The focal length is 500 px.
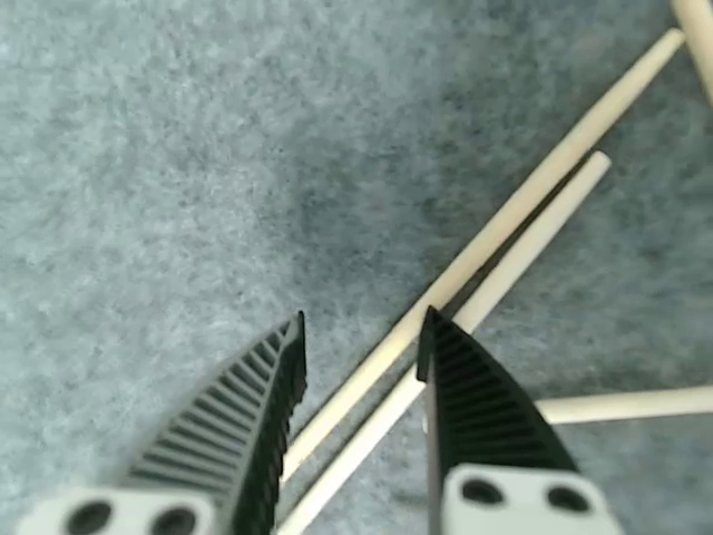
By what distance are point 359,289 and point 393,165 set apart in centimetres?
3.5

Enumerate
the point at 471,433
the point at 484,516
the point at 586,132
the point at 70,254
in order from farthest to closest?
the point at 70,254 → the point at 586,132 → the point at 471,433 → the point at 484,516

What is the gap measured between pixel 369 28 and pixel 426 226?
0.170 feet

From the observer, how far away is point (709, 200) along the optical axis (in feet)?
0.384

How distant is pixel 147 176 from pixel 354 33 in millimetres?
70

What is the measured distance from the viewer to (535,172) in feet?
0.413

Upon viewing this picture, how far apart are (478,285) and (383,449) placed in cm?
5.4

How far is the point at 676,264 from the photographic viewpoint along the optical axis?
12.3cm

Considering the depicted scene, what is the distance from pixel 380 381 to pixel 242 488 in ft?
0.218

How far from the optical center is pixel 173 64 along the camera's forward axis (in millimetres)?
137

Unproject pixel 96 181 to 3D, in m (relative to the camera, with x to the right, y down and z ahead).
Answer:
(-0.076, -0.026, 0.148)

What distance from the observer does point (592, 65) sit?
0.399ft

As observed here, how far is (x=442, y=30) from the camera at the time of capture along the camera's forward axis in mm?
124

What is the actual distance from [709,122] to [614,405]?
7.1 centimetres

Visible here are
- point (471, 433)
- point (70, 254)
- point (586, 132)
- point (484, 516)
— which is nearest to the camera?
point (484, 516)

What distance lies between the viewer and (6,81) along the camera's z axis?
0.475ft

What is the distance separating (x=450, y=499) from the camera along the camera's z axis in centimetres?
7.2

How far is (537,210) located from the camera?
128 mm

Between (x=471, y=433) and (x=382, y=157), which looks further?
(x=382, y=157)

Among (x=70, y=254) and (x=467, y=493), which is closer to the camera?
(x=467, y=493)

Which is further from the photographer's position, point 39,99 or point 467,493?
point 39,99

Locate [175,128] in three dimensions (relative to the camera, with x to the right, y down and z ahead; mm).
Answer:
(-50, -40, 141)

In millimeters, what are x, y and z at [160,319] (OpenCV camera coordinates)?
(-60, 15, 155)
